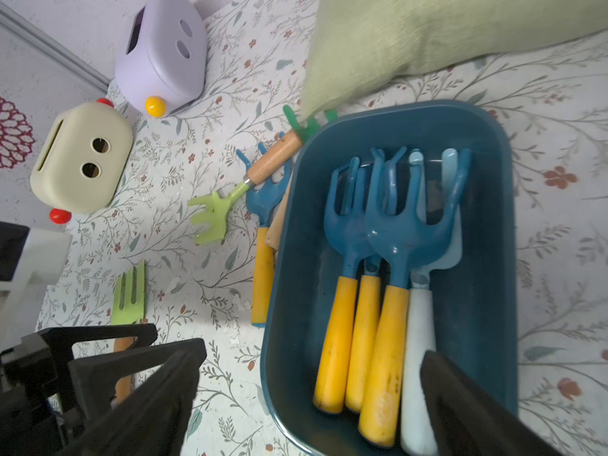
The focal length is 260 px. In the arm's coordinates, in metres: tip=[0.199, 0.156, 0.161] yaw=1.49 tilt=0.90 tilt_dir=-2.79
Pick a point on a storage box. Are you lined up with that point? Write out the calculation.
Storage box: pixel (484, 276)
Where the gripper would land if it went straight down: (381, 343)
Error right in the picture ≈ 0.075 m
Error up in the picture ≈ 0.045 m
Picture right, in the arm's axes = (cos(yaw), sin(yaw)) = (cos(1.49), sin(1.49)) = (0.081, 0.997)
Picture up, in the arm's axes = (-sin(yaw), cos(yaw)) = (-0.997, 0.081)
Move = error right × picture right + error up × picture up = 0.075 × (0.081, 0.997) + 0.045 × (-0.997, 0.081) = (-0.039, 0.078) m
Goal = tip + move = (0.199, 0.156) + (-0.039, 0.078) = (0.160, 0.234) m
Distance to move = √((-0.039)² + 0.078²) = 0.087 m
Lined up (within 0.02 m)? 0.087 ≥ 0.02, so no
